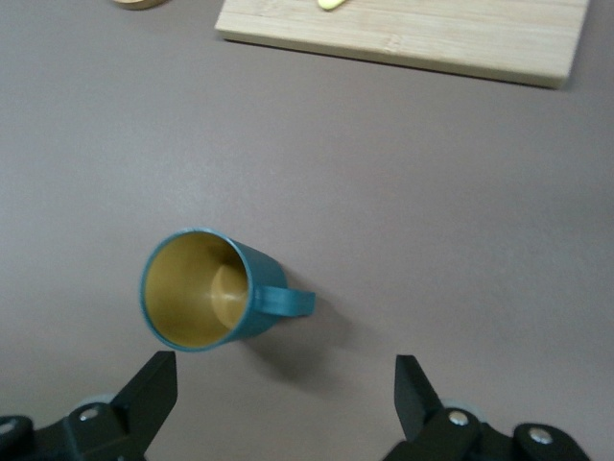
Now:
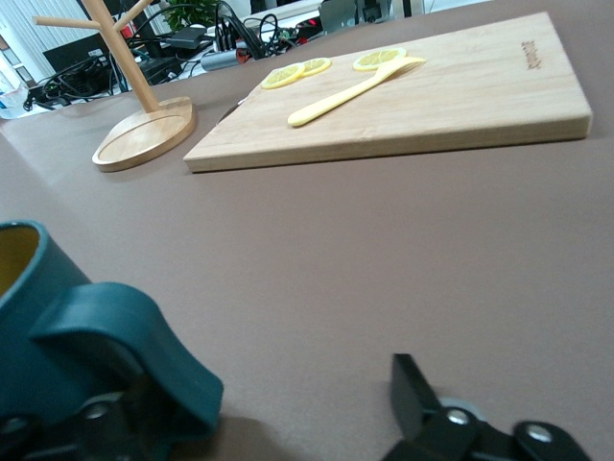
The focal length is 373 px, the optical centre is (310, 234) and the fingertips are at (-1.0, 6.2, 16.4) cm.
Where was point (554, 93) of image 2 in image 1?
[555, 35]
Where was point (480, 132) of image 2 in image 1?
[483, 69]
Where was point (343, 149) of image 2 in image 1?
[370, 55]
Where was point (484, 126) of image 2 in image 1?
[487, 66]
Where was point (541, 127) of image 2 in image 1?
[529, 77]
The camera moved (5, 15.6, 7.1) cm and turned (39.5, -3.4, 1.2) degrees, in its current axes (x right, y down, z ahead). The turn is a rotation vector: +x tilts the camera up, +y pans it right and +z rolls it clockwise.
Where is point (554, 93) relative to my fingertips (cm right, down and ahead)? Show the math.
Match in image 1: (555, 35)
Lens distortion: small
Corrected for the turn = (555, 35) rotated by (-39.5, 3.4, -1.2) degrees = (558, 302)
Parallax in y = 302 - 93 = 209 px
Pixels from centre = 302 - 234 = 68 px
Depth = (focal length · move down - pixels from centre · move ahead) / parallax = (373 · 15.6 - 68 · 7.1) / 209 = (5818.8 - 482.8) / 209 = 5336 / 209 = 25.5 cm
Right of the camera ≈ 16.9 cm
Down from the camera ≈ -9.8 cm
Offset = (right, down, depth) - fingertips = (16.9, -9.8, 25.5) - (-1.0, 6.2, 16.4) = (17.9, -16.0, 9.1) cm
Between the fingers? no
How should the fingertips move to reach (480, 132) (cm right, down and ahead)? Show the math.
Match in image 1: (483, 69)
Lens distortion: small
Corrected for the turn = (483, 69) rotated by (-39.5, 3.4, -1.2) degrees = (500, 334)
Parallax in y = 334 - 132 = 202 px
Pixels from centre = 334 - 234 = 100 px
Depth = (focal length · move down - pixels from centre · move ahead) / parallax = (373 · 15.6 - 100 · 7.1) / 202 = (5818.8 - 710) / 202 = 5108.8 / 202 = 25.3 cm
Right of the camera = (x - centre x) · depth / focal length = (480 - 310) · 25.3 / 373 = 11.5 cm
Down from the camera = (y - centre y) · depth / focal length = (132 - 234) · 25.3 / 373 = -6.9 cm
Offset = (right, down, depth) - fingertips = (11.5, -6.9, 25.3) - (-1.0, 6.2, 16.4) = (12.5, -13.1, 8.9) cm
Between the fingers? no
